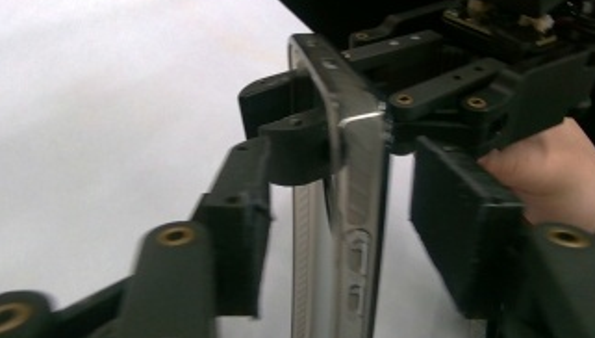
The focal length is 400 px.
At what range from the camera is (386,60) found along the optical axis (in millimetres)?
167

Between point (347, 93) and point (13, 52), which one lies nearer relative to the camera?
point (347, 93)

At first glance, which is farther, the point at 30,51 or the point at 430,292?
the point at 430,292

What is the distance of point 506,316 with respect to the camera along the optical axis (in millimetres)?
75

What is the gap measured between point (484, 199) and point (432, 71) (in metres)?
0.116

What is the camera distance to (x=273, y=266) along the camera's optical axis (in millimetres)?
278

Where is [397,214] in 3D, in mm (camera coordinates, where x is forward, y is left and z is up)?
(385, -96, -43)

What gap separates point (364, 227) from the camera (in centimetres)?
8.3

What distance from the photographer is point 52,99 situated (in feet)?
0.834

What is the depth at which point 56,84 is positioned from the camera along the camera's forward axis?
26.1cm

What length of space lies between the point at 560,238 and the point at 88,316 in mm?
80

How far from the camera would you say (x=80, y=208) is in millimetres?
228

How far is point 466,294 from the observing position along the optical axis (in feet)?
0.263

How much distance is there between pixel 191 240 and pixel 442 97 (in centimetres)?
10.0

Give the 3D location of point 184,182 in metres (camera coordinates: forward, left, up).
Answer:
(0.275, 0.077, -0.009)

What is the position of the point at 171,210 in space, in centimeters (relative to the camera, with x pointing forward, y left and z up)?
(25.8, 8.0, -2.7)

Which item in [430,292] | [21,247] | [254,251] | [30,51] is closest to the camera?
[254,251]

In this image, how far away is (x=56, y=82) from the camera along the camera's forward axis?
0.262m

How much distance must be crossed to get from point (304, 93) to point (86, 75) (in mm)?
205

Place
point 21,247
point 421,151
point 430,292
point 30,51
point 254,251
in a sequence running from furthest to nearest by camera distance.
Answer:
1. point 430,292
2. point 30,51
3. point 21,247
4. point 421,151
5. point 254,251

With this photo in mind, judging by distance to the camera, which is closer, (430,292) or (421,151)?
(421,151)

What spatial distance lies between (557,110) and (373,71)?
7.3 cm

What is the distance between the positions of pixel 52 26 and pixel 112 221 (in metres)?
0.155
